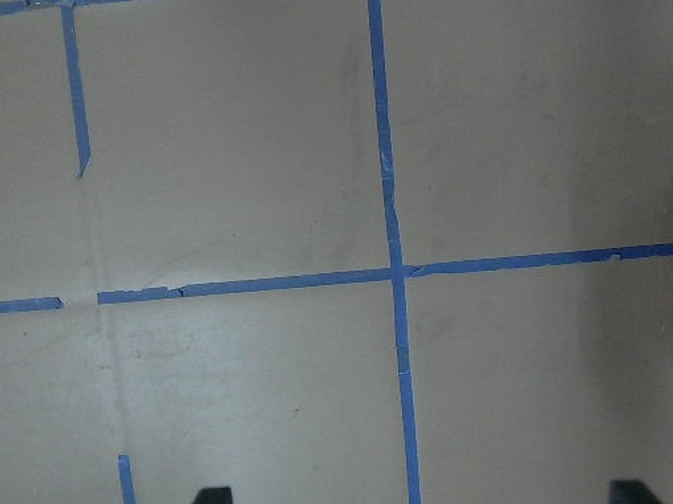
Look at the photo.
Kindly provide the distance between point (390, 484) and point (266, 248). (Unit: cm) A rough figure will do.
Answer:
The distance is about 23 cm.
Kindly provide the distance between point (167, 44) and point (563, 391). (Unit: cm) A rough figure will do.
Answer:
The distance is about 43 cm.
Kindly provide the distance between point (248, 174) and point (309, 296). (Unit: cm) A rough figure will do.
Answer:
The distance is about 11 cm.
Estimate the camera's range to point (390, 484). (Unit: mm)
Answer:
I'd say 518 mm.
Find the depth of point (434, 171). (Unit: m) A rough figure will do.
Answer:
0.49 m.
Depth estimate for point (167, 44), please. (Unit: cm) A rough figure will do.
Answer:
Depth: 50 cm.
